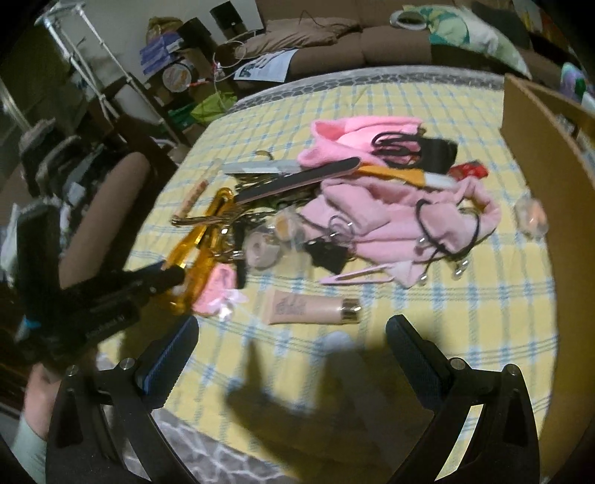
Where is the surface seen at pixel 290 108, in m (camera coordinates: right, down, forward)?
(-0.002, -0.248, 0.357)

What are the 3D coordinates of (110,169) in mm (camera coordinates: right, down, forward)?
(-736, -313, 675)

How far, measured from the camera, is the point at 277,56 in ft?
2.450

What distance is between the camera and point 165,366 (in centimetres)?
7.0

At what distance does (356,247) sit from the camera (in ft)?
0.545

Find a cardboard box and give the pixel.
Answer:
(550, 178)

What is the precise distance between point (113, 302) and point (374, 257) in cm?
18.8

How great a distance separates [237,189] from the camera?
0.887 feet

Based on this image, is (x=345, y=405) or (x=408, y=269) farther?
(x=408, y=269)

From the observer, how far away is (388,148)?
0.634ft

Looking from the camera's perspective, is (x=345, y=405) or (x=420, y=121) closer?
(x=345, y=405)

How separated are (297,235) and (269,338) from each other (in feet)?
0.272

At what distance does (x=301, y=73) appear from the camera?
29.82 inches

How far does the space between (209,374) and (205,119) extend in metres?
1.344

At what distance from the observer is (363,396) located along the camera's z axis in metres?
0.119

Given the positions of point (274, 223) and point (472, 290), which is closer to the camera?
point (472, 290)

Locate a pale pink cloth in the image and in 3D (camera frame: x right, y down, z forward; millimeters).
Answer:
(391,219), at (73, -20, 158)

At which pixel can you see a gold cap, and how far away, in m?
(351, 311), 0.141 m

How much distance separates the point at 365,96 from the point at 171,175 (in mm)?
822

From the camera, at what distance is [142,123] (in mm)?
1136
